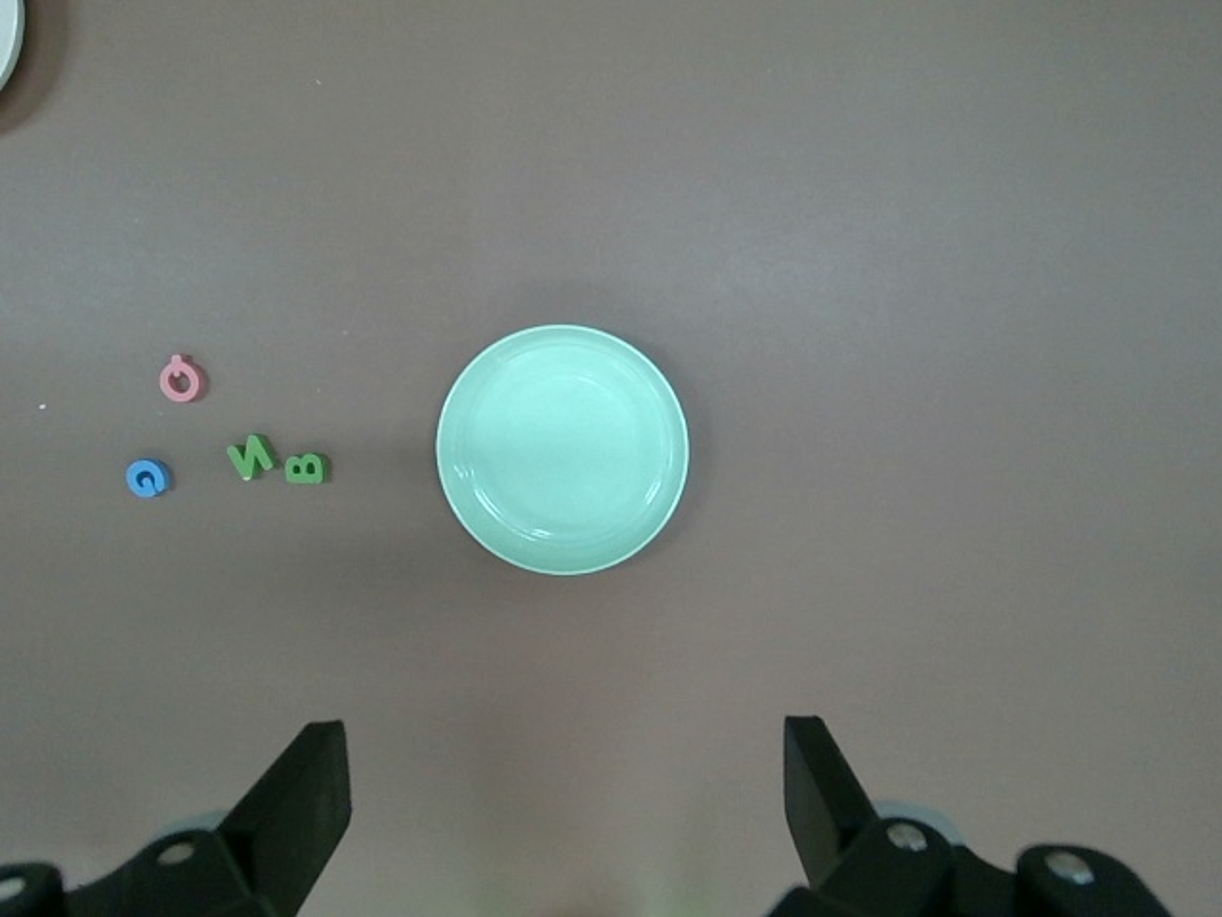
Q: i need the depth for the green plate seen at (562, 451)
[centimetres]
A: I'd estimate 60 centimetres.
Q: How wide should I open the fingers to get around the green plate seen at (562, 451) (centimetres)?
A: roughly 20 centimetres
